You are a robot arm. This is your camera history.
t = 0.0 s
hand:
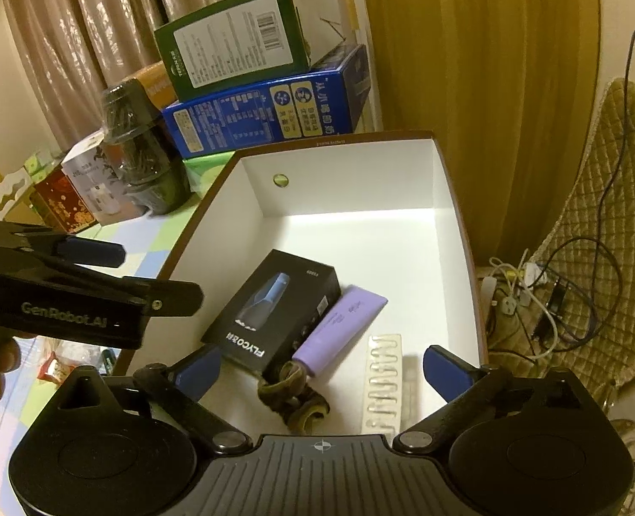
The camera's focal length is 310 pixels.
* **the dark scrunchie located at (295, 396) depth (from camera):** 9.2 in
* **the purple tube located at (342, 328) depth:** 11.4 in
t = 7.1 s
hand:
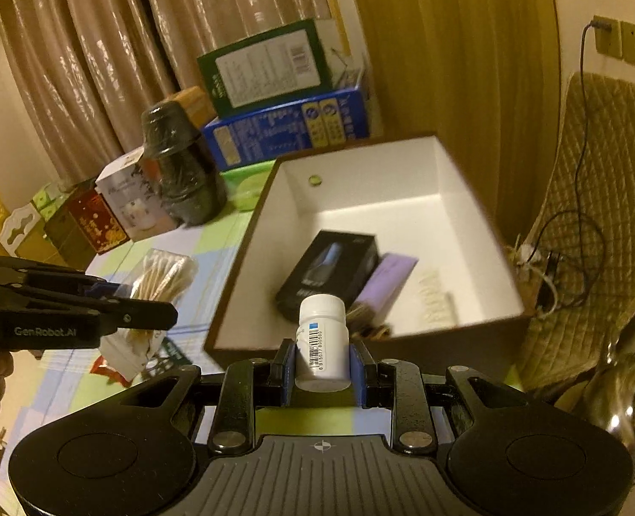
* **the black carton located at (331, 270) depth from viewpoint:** 14.2 in
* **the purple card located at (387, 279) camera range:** 14.4 in
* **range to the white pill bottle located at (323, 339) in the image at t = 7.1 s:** 5.2 in
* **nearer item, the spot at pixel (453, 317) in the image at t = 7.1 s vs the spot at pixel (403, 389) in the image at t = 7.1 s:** the spot at pixel (403, 389) in the image at t = 7.1 s
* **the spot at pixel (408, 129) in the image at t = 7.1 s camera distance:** 26.4 in
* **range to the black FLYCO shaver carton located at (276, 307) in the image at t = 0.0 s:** 11.4 in
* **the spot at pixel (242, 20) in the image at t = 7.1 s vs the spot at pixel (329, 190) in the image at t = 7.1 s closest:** the spot at pixel (329, 190) in the image at t = 7.1 s
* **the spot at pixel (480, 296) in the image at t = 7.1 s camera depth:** 12.3 in
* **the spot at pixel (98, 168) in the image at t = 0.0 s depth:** 19.0 in
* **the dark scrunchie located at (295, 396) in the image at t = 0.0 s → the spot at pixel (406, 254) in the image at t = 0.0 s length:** 8.2 in
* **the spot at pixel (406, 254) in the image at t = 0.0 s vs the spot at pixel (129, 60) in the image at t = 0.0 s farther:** the spot at pixel (129, 60) in the image at t = 0.0 s
